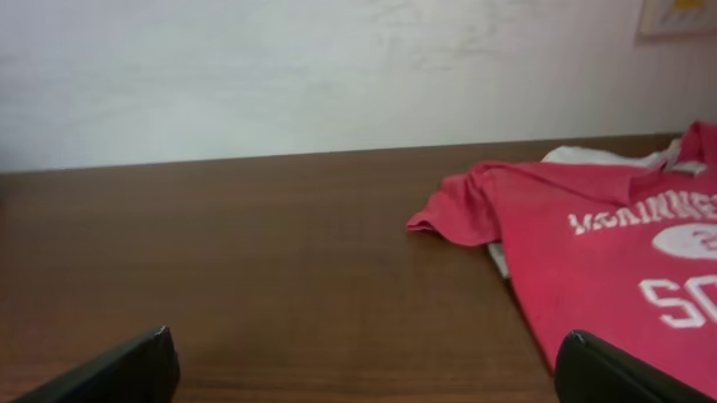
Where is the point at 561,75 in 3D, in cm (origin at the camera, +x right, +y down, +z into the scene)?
(28.0, -17.4, 55.9)

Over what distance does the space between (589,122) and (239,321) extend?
0.543 metres

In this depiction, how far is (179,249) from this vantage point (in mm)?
438

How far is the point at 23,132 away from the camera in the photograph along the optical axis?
633 mm

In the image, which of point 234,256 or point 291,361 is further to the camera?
point 234,256

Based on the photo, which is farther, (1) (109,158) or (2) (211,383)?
(1) (109,158)

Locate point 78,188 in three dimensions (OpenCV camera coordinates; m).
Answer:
(-0.403, -0.018, 0.596)

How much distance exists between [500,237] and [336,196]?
209 mm

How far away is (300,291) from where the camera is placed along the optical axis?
1.198 ft

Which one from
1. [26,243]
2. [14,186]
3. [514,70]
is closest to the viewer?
[26,243]

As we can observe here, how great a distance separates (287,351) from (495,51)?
0.460 metres

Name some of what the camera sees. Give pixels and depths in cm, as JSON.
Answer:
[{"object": "white wall", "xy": [281, 59], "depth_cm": 56.6}]

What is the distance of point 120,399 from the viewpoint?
0.247 ft

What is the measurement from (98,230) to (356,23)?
1.340 feet

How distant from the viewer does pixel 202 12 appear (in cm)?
54.0

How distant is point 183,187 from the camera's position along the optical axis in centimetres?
57.0

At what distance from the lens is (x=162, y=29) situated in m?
0.552

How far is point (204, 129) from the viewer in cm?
62.0
